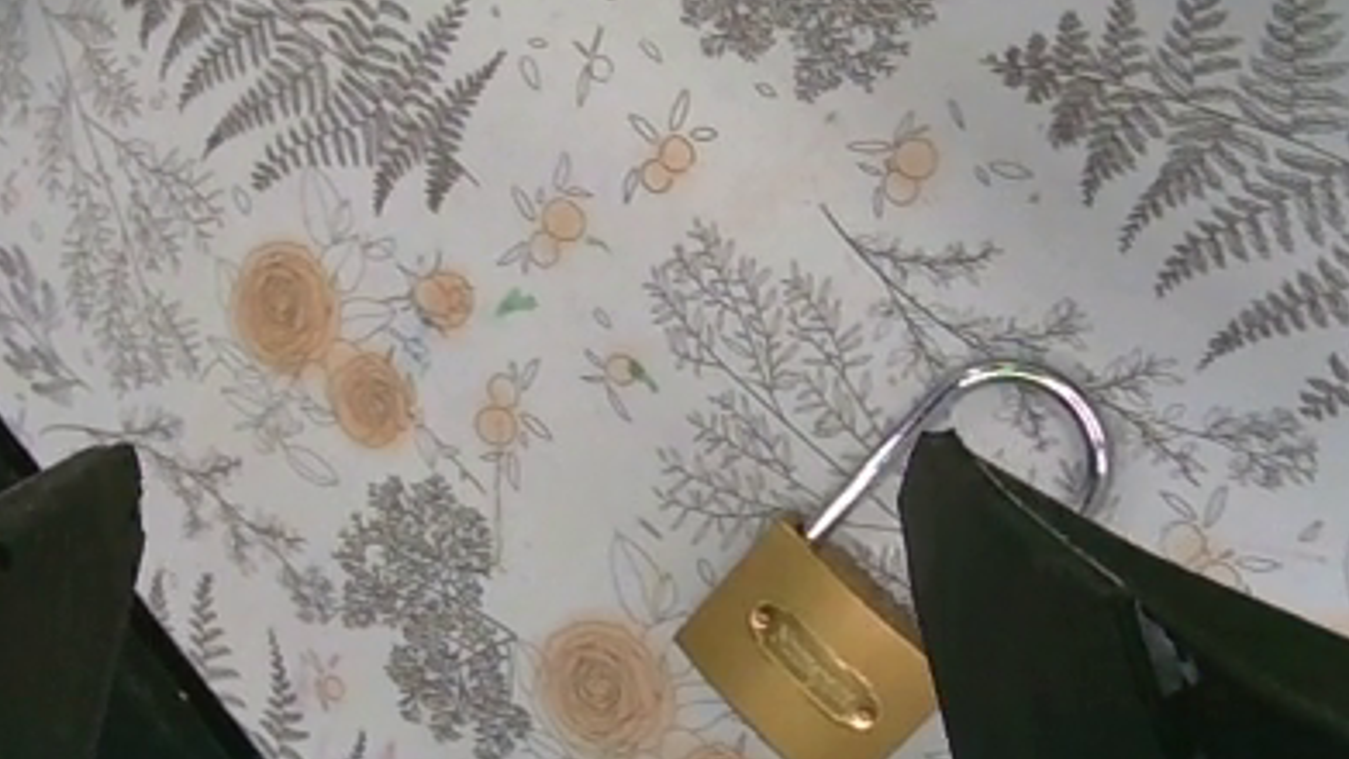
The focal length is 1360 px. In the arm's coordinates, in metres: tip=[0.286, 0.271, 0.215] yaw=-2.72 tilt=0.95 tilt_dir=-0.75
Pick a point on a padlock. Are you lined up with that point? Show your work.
Padlock: at (805, 646)
Where the gripper would land if lowered straight down: (926, 360)
Error right in the picture ≈ -0.025 m
Error up in the picture ≈ -0.069 m
Picture right, in the arm's axes = (cos(yaw), sin(yaw)) = (cos(-2.72), sin(-2.72)) = (-0.912, -0.409)
Picture up, in the arm's axes = (-sin(yaw), cos(yaw)) = (0.409, -0.912)
Move = error right × picture right + error up × picture up = -0.025 × (-0.912, -0.409) + (-0.069) × (0.409, -0.912) = (-0.005, 0.073) m
Target = tip + move = (0.286, 0.271) + (-0.005, 0.073) = (0.281, 0.344) m
Distance to move = √((-0.005)² + 0.073²) = 0.073 m
Lined up (within 0.02 m)? 0.073 ≥ 0.02, so no
